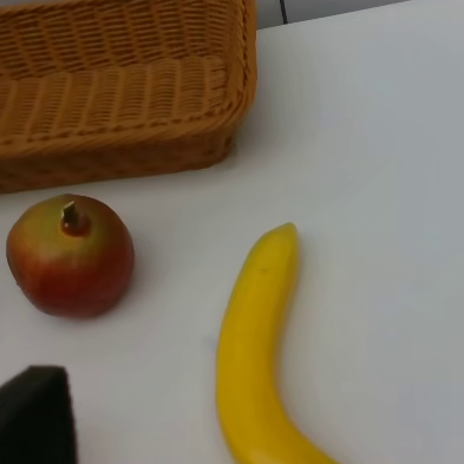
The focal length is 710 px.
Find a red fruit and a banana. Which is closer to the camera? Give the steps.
Red fruit: at (70, 253), depth ≈ 41.1 cm
Banana: at (269, 449), depth ≈ 35.8 cm
Depths: 35.8 < 41.1
Closer to the camera: banana
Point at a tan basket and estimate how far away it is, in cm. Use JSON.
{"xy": [130, 83], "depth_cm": 62.1}
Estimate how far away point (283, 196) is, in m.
0.510
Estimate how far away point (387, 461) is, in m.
0.372
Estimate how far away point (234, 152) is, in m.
0.548
